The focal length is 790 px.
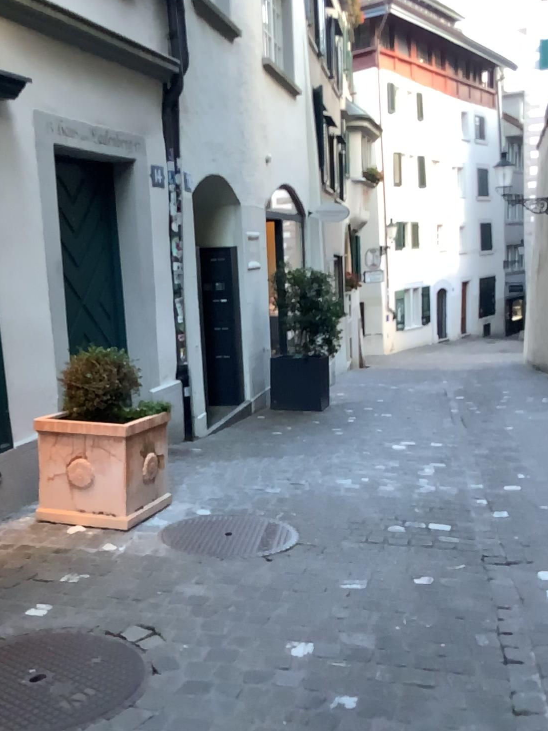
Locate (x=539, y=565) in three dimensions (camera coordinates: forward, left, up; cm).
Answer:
(358, -119, -89)

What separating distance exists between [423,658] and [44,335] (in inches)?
121

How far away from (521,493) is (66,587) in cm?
286

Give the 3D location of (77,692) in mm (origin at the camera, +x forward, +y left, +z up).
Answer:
(2441, 613, -1023)

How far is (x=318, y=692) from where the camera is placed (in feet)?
7.93

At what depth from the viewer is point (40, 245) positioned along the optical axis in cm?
471

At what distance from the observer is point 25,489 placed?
442 cm

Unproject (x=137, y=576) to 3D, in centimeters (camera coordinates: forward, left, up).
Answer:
(346, 60, -93)

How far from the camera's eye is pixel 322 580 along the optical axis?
3398 mm

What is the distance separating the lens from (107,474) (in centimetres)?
408

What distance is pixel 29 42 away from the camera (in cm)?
450

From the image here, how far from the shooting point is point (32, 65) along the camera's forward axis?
4.54 metres

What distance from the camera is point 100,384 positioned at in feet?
13.7

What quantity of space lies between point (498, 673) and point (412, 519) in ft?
5.85

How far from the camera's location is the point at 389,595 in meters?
3.22
